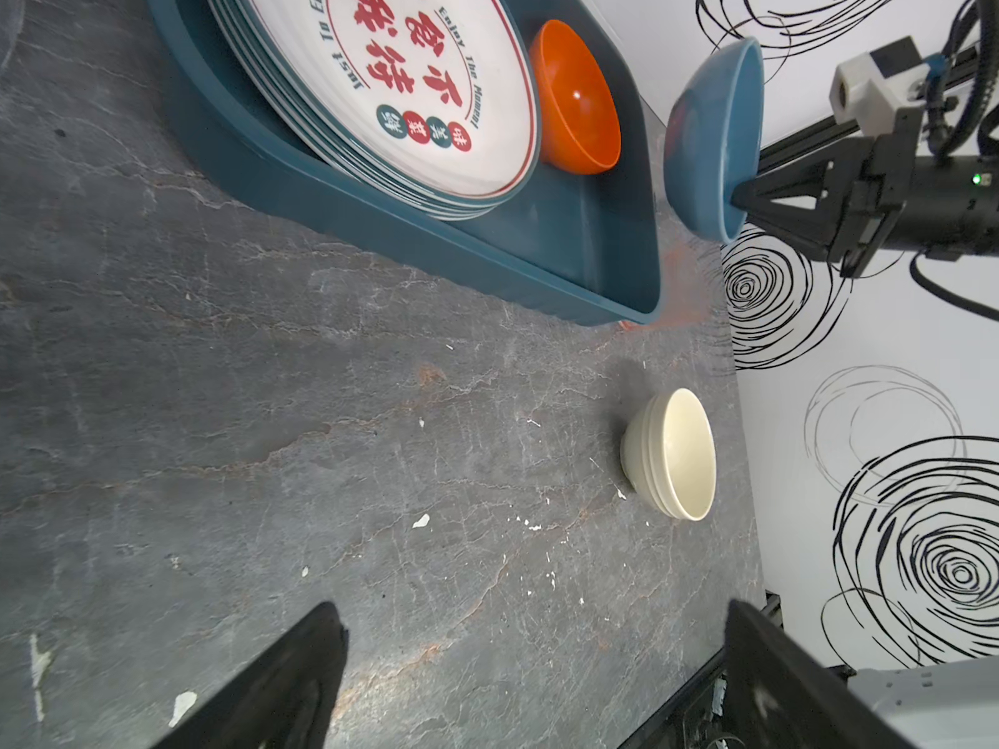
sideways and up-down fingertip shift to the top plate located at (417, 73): Left 70 millimetres; up 131 millimetres
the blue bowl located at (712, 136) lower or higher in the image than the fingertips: Higher
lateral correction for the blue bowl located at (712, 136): Right
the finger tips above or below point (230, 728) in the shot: Above
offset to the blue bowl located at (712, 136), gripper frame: Right 109 millimetres; up 98 millimetres; forward 223 millimetres
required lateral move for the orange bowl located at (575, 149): Right
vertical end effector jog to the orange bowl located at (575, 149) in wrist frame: Up 93 millimetres
